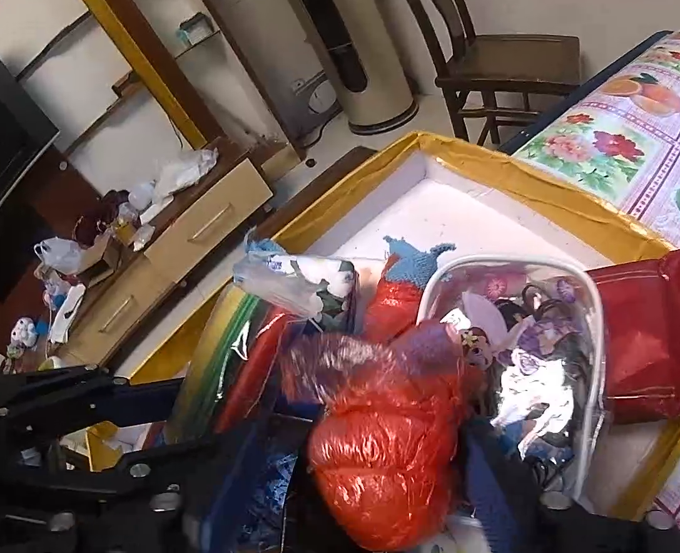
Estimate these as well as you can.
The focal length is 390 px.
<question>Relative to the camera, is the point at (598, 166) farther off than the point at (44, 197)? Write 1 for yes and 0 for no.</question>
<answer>0</answer>
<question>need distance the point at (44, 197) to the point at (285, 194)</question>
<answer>1.18 meters</answer>
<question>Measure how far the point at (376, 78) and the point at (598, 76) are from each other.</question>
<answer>1.50 meters</answer>
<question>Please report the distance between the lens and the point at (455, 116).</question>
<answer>1.07 meters</answer>
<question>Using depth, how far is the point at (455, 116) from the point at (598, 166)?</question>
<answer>0.96 meters</answer>
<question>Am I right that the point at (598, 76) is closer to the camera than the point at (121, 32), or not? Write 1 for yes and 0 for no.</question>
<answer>1</answer>
